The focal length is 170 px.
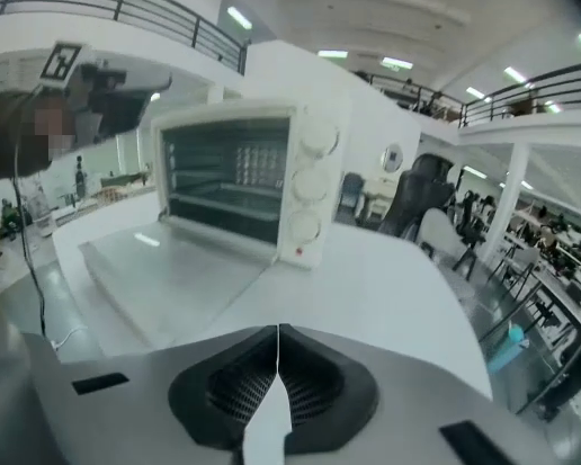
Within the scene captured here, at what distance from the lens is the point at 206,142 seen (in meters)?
0.33

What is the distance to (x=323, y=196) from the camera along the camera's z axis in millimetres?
242

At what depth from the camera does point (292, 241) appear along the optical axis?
0.28 m

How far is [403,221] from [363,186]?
227.6cm

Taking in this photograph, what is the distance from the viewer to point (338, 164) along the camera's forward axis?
222mm

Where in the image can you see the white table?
(390, 283)

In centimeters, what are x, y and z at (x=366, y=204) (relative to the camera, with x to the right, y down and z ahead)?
(148.6, -55.6, 319.4)

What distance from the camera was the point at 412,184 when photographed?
0.99m

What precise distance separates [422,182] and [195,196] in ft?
4.17

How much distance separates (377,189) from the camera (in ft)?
9.92

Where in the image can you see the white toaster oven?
(256,175)

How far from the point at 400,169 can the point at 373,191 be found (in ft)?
2.58

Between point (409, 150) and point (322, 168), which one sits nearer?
point (322, 168)

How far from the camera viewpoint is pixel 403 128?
274.3cm

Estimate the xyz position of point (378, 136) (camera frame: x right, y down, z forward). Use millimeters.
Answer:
(1726, -1860, 2913)

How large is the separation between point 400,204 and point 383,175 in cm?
249.2

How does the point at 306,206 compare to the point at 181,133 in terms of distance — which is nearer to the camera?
the point at 306,206

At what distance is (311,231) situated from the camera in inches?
10.49

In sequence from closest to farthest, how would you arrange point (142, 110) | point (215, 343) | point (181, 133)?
point (215, 343) → point (142, 110) → point (181, 133)
